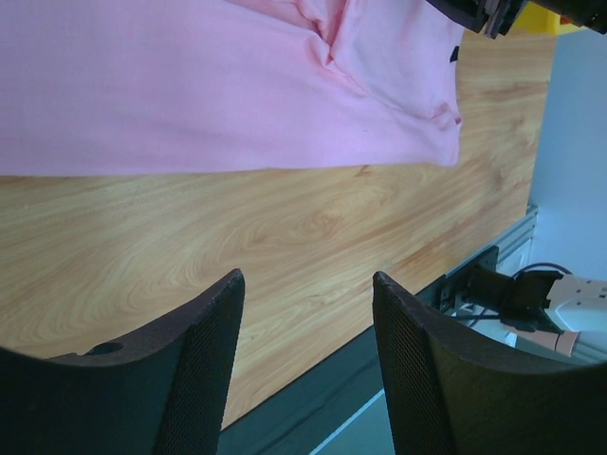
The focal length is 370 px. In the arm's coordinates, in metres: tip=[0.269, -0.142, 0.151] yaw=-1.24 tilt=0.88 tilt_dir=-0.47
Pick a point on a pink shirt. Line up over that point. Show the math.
Pink shirt: at (190, 85)
Where the gripper would land: (169, 212)
Error right in the image ≈ 0.020 m
Error up in the image ≈ 0.082 m
Image right, in the arm's axes = (cos(yaw), sin(yaw)) = (cos(-1.24), sin(-1.24)) = (0.325, -0.946)
Image up, in the arm's axes = (-sin(yaw), cos(yaw)) = (0.946, 0.325)
Move = error right × image right + error up × image up = 0.020 × (0.325, -0.946) + 0.082 × (0.946, 0.325) = (0.084, 0.008) m
New position = tip + move = (0.269, -0.142) + (0.084, 0.008) = (0.353, -0.134) m
Distance to move = √(0.084² + 0.008²) = 0.084 m
Lined up already (within 0.02 m)? 0.084 ≥ 0.02, so no
